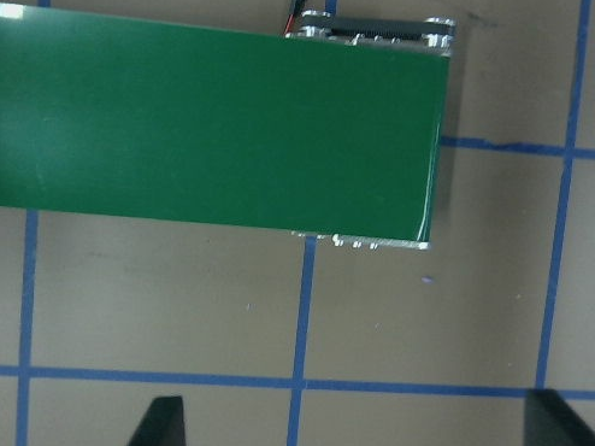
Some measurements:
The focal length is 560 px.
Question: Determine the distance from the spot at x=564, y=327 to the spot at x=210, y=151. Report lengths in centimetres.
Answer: 38.3 centimetres

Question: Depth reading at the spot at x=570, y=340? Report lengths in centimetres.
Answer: 54.7 centimetres

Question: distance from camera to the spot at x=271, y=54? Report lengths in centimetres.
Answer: 41.8 centimetres

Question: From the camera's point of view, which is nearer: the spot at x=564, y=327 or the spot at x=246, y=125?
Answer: the spot at x=246, y=125

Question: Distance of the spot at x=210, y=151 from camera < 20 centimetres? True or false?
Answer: false

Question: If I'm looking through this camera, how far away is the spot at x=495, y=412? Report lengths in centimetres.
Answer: 55.2 centimetres

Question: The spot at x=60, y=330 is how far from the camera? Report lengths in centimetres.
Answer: 50.6 centimetres

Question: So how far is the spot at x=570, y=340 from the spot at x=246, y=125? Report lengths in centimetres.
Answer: 38.2 centimetres

